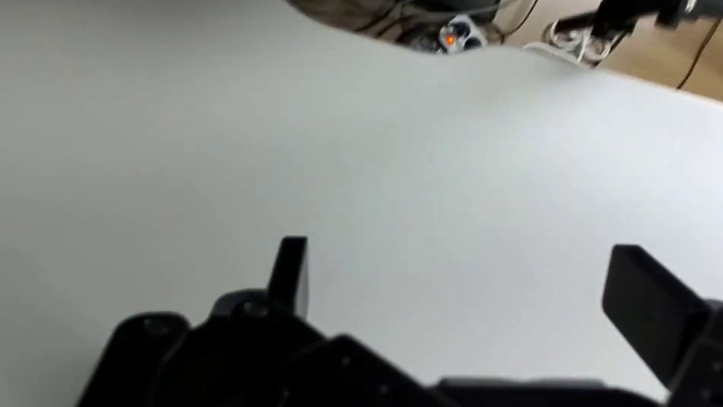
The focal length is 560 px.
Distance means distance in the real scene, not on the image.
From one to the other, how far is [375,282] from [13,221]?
0.39 metres

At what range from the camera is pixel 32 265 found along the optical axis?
595 mm

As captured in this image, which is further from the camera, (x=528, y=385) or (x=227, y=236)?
(x=227, y=236)

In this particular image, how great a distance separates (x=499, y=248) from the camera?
61.5 cm

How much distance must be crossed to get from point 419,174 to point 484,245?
4.30 inches

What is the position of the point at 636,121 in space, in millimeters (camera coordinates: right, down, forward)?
(292, -87, 593)

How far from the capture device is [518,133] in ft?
1.94

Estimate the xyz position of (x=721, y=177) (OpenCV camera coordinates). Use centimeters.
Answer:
(39.1, -2.8, 60.7)

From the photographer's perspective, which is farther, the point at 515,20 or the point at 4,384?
the point at 515,20

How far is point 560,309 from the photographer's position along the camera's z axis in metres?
0.63

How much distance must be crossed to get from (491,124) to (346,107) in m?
0.15

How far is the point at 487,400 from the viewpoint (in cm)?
9.3

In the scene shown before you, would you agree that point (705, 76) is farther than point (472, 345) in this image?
Yes

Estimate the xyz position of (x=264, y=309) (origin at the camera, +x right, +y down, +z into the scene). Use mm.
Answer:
(-20, 22, 115)

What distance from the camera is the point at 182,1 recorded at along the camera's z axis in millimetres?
547

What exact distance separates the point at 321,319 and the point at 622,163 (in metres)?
0.37

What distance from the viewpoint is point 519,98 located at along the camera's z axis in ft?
1.92

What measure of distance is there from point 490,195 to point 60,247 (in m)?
0.47

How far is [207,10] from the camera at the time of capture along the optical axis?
0.55m

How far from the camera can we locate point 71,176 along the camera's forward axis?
575 millimetres

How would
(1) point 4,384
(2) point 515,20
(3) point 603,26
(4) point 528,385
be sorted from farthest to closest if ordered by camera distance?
(2) point 515,20 → (1) point 4,384 → (3) point 603,26 → (4) point 528,385

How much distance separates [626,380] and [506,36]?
3.193ft

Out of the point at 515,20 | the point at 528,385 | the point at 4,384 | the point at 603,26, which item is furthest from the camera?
the point at 515,20
